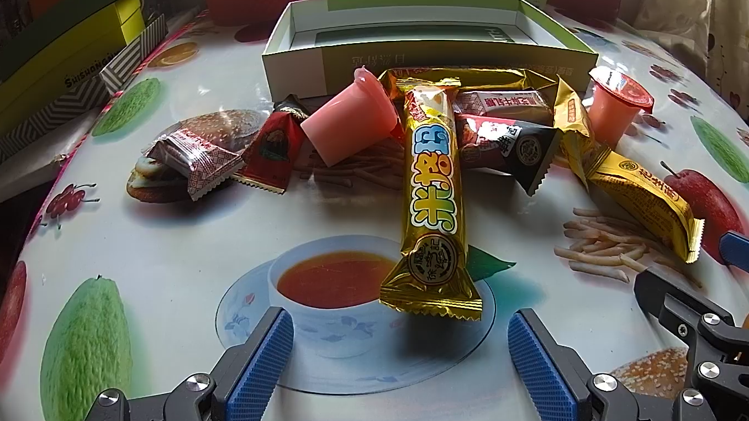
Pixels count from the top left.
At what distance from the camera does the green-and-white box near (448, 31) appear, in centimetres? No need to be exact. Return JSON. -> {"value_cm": 29}
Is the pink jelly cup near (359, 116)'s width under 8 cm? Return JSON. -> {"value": true}
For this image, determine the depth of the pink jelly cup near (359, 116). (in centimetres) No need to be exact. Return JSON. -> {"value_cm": 16}
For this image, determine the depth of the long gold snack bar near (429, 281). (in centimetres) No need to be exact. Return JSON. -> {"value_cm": 12}
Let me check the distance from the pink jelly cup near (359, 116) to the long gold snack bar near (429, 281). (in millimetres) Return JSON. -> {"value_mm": 86}
